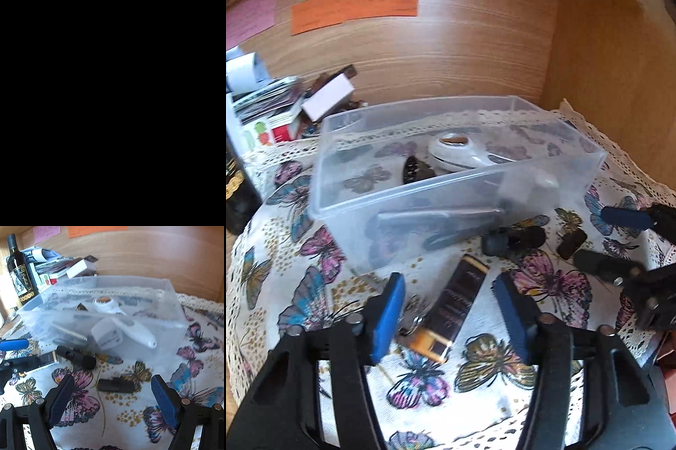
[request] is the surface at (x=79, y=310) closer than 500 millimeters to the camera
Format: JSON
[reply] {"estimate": true}
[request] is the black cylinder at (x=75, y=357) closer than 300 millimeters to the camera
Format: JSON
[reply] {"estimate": true}
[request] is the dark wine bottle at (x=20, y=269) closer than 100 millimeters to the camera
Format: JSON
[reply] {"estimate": false}
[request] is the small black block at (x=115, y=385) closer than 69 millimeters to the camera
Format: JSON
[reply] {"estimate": false}
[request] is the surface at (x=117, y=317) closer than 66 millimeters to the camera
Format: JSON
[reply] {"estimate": false}
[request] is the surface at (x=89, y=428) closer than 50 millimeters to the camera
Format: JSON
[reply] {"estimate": false}
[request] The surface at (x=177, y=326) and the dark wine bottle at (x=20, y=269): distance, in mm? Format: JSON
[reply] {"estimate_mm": 399}
